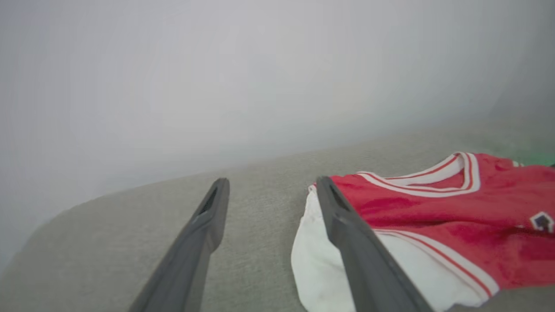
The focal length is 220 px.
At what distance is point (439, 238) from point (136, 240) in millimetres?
306

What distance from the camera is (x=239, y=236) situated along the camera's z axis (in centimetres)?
23.3

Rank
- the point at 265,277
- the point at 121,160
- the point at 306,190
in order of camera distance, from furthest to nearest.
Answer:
the point at 121,160
the point at 306,190
the point at 265,277

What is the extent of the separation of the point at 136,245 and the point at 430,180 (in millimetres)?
353

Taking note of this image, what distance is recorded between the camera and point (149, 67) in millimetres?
309

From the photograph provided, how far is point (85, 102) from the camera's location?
0.322 meters

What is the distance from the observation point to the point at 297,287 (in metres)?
0.190

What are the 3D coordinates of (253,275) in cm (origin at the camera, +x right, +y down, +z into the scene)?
(-2.2, 11.0, 20.1)

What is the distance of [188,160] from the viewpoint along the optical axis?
1.376ft

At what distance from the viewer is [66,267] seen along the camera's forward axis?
0.740 ft

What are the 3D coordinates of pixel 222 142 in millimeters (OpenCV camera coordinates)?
(-103, -26, 407)

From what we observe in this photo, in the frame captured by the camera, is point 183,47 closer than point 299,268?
No

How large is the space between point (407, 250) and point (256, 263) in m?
0.133

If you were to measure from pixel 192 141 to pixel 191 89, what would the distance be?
0.098 meters

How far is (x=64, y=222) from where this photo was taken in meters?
0.271

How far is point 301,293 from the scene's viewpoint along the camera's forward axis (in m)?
0.186

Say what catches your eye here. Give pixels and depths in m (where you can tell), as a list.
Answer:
- pale wall [214, 63]: 0.323 m
- garment [435, 209]

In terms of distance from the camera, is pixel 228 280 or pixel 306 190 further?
pixel 306 190
